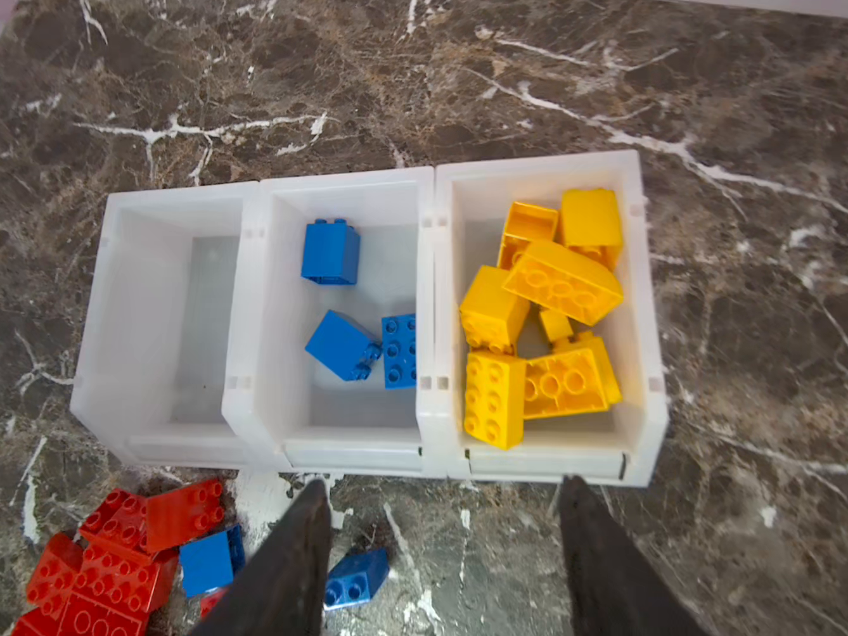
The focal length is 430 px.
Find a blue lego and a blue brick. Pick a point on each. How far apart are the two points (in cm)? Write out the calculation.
Blue lego: at (333, 242), depth: about 31.6 cm
Blue brick: at (211, 559), depth: about 30.2 cm
Gap across the image: about 22.6 cm
Depth gap = 31.6 - 30.2 = 1.4 cm
Total distance = sqrt(gap across the image^2 + depth gap^2) = sqrt(22.6^2 + 1.4^2) = 22.6 cm
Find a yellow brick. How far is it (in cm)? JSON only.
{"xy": [494, 424], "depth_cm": 25.3}
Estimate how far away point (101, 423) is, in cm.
28.5
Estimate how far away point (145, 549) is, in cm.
29.5
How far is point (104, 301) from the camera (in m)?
0.29
